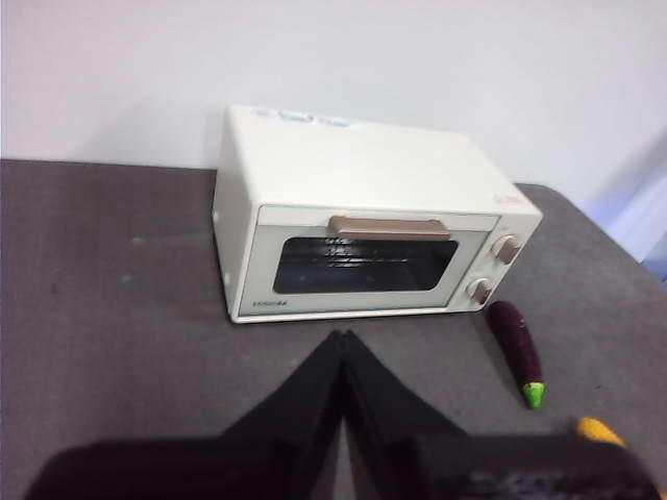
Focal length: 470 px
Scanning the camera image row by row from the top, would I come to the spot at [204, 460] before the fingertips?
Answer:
No.
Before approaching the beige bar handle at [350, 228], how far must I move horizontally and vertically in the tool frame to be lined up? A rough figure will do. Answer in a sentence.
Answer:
It's 8 mm right and 72 mm down in the gripper's frame.
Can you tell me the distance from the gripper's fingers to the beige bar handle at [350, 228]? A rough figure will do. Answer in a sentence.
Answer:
Distance from the claw tips to the beige bar handle at [350, 228] is estimated at 346 mm.
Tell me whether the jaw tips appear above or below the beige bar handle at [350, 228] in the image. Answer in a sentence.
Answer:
The jaw tips appear below the beige bar handle at [350, 228] in the image.
